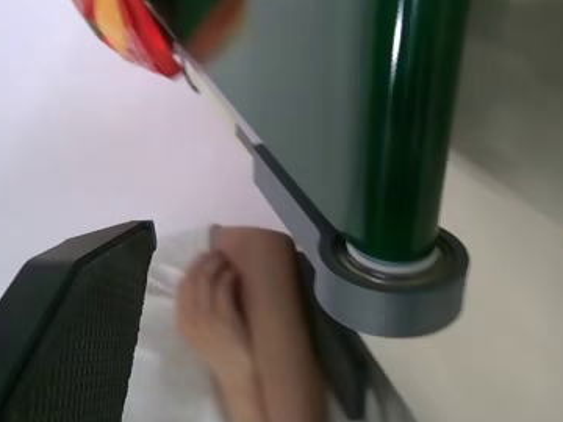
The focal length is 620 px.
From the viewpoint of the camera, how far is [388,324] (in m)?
0.112

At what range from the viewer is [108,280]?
0.085 metres

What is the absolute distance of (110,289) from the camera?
0.086 meters

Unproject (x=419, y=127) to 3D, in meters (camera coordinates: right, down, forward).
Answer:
(0.023, -0.014, 0.101)

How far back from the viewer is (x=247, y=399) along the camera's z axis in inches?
24.35

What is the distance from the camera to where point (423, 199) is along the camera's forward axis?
0.354ft

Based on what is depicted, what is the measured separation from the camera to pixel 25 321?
68mm

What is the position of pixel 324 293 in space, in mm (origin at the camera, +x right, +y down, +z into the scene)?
(8, 16, 118)

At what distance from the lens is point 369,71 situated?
101mm

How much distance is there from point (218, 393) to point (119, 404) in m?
0.638

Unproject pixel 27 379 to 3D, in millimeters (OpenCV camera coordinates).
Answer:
(-25, 17, 63)

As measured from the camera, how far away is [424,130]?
0.102 meters

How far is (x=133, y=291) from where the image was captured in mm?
96
